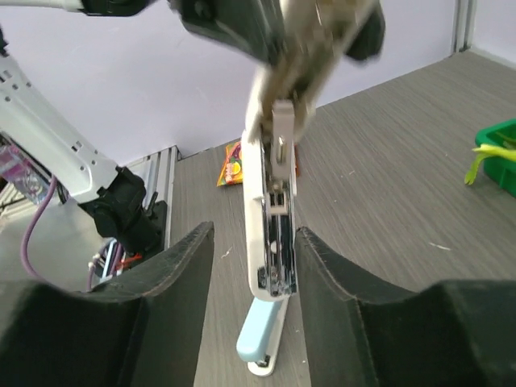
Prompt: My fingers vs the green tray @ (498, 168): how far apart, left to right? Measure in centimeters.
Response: Right 30.6 cm

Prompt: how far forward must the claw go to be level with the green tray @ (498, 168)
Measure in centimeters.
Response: 19.7 cm

